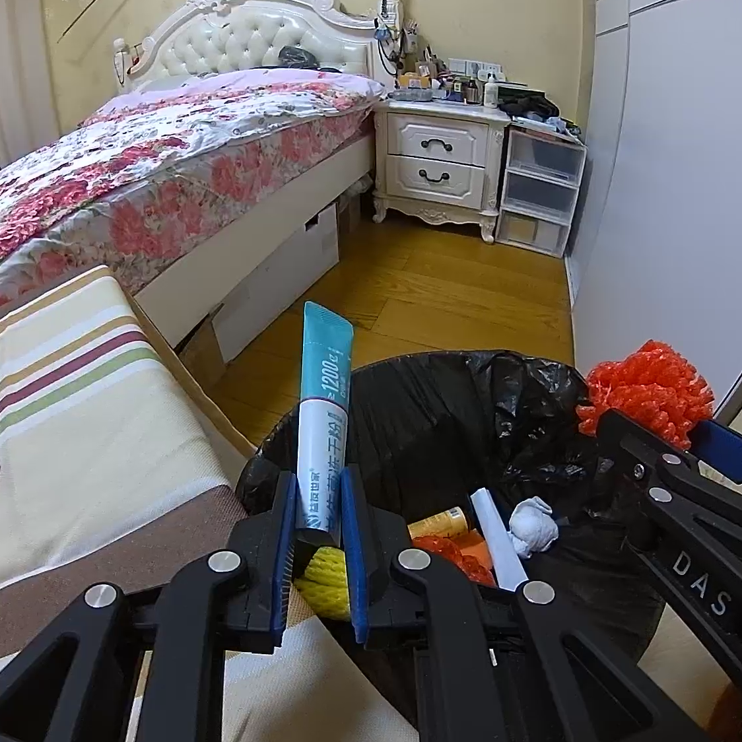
* **the teal-and-white tube width across:** 0.016 metres.
* **the teal-and-white tube z-depth:** 0.155 metres.
* **deeper of the white nightstand at (439,152) and the floral cover:** The white nightstand.
